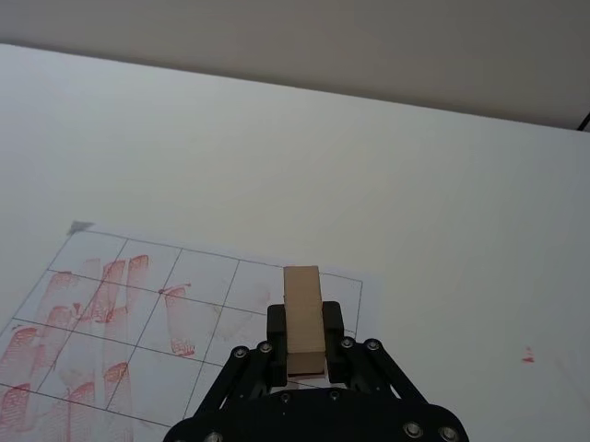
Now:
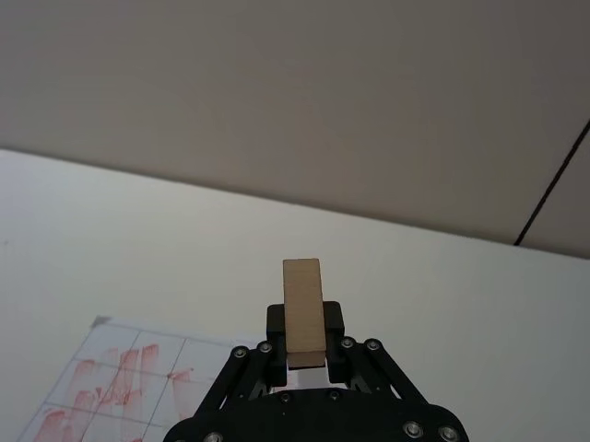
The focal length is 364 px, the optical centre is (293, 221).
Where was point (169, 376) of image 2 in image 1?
[160, 292]
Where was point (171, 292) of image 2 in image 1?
[164, 196]
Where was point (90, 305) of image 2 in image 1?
[68, 209]
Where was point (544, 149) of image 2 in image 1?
out of view
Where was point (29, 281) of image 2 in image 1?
out of view
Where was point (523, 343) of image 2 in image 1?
out of view
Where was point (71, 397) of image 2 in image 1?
[44, 312]
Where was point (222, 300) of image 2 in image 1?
[226, 206]
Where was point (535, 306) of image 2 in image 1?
out of view
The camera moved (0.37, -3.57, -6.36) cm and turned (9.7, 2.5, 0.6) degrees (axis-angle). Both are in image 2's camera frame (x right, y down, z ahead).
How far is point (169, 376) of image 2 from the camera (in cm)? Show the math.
Match in image 1: (160, 292)
Lens distortion: small
Without the rotation = (160, 292) rotated by (-9.7, -2.5, -0.6) degrees = (136, 362)
Shift in x = 136 - 169 = -33 px
Pixels from centre = 136 - 293 = -157 px
Depth = (focal length × move right - pixels from centre × move ahead) / shift = (364 × 0.37 - (-157) × (-6.36)) / (-33) = (134.68 - 998.52) / (-33) = -863.84 / (-33) = 26.2 cm
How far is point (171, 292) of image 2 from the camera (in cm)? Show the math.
Match in image 1: (164, 196)
Lens distortion: small
Without the rotation = (164, 196) rotated by (-9.7, -2.5, -0.6) degrees = (145, 259)
Shift in y = 259 - 292 = -33 px
Pixels from centre = 259 - 221 = 38 px
Depth = (focal length × move down - pixels from centre × move ahead) / shift = (364 × (-3.57) - 38 × (-6.36)) / (-33) = (-1299.48 - (-241.68)) / (-33) = -1057.8 / (-33) = 32.1 cm
